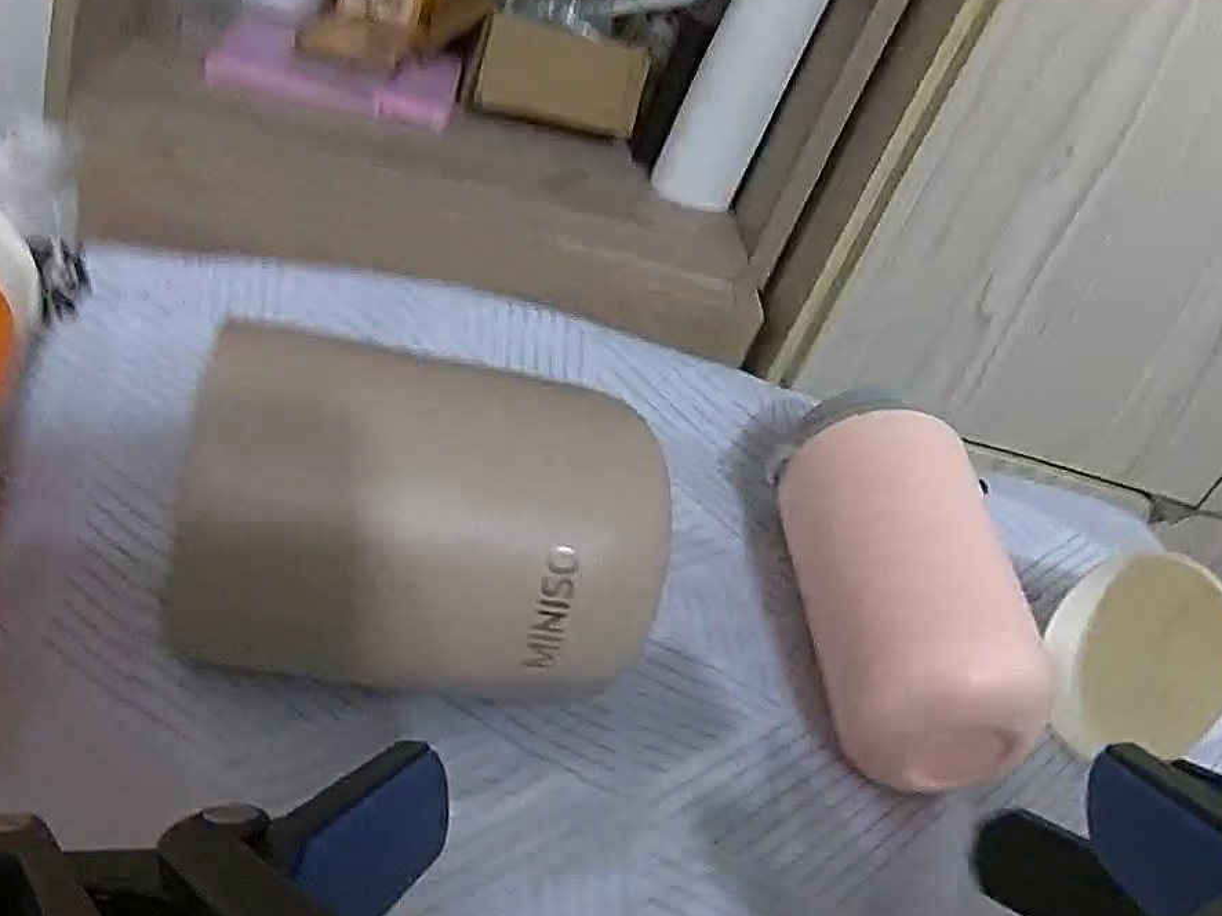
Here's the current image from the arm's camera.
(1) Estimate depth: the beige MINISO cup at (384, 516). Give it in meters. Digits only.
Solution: 0.191
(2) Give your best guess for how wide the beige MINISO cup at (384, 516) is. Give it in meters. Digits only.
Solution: 0.072
